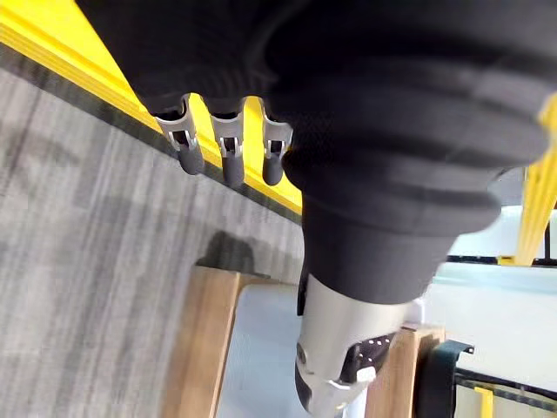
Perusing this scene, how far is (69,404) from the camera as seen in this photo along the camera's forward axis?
483mm

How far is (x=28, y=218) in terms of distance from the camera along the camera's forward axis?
1.464 ft

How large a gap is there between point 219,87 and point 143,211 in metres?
0.588

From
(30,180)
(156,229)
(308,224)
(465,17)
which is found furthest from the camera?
(156,229)

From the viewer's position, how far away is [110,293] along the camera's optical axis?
1.772 feet

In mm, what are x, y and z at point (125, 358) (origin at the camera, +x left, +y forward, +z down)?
(339, 557, 296)

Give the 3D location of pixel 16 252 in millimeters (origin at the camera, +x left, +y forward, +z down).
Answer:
(450, 434, 57)

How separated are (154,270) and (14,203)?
0.269 meters

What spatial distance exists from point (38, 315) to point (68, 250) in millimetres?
118

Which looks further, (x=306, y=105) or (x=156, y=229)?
(x=156, y=229)

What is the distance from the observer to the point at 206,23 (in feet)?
0.182

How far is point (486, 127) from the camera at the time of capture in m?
0.051

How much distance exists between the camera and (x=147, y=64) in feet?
0.233

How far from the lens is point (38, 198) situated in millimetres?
456

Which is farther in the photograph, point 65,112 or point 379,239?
point 65,112

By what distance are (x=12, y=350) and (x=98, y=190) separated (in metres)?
0.302

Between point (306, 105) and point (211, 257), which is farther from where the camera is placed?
point (211, 257)

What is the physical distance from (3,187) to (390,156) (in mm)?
607

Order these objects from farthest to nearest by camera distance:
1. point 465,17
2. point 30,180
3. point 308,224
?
point 30,180 → point 308,224 → point 465,17

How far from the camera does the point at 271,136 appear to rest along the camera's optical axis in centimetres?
14.5

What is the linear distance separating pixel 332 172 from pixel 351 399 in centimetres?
11.7

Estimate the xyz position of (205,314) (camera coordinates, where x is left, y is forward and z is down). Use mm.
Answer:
(202, 666, 244)

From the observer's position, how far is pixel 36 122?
1.483 feet
